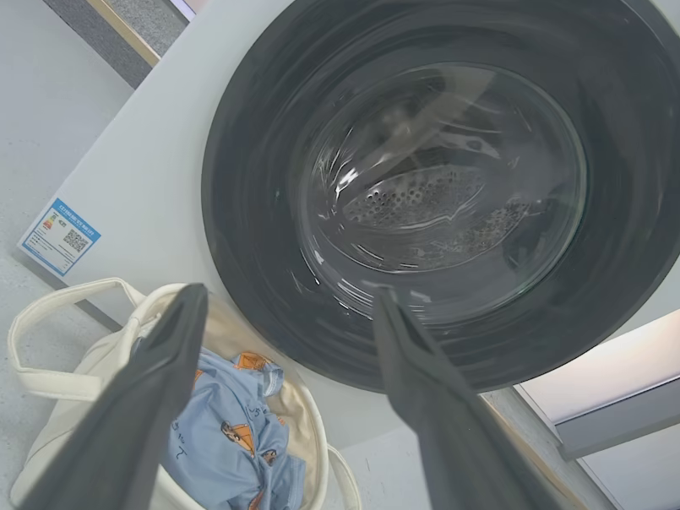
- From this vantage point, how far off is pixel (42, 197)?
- Its depth is about 22.4 inches.
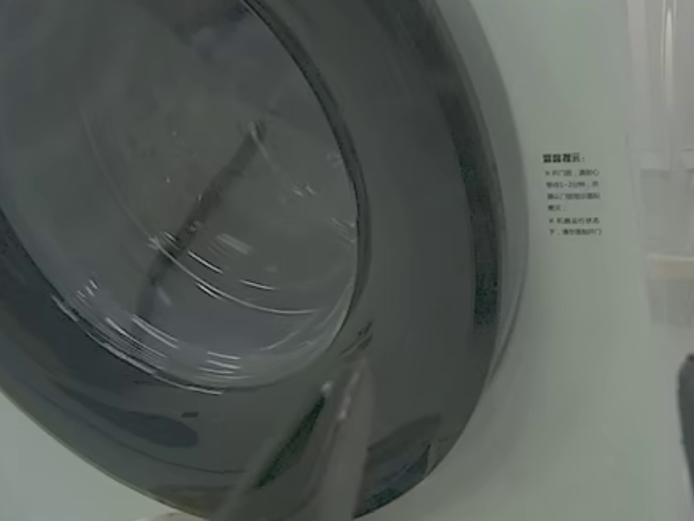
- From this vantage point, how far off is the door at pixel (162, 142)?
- Its depth is about 21.1 inches.
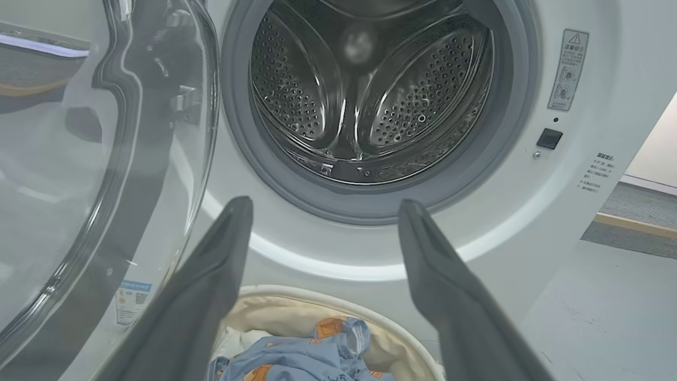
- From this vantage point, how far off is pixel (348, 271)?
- Its depth is about 18.6 inches.
